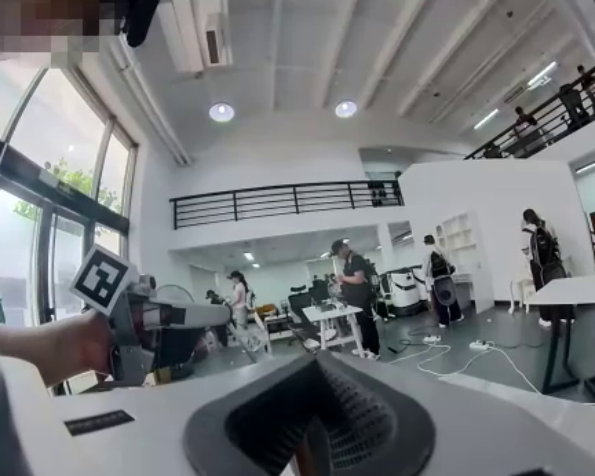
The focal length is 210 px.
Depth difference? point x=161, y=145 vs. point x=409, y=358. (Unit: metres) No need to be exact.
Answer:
2.2m
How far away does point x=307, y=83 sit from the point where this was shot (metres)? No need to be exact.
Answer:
4.7m
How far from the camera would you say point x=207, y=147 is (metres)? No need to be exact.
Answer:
5.1m
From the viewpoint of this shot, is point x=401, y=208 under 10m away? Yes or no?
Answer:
yes
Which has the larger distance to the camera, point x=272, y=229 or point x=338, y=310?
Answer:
point x=272, y=229
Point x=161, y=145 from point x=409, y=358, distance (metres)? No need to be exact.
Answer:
6.1m
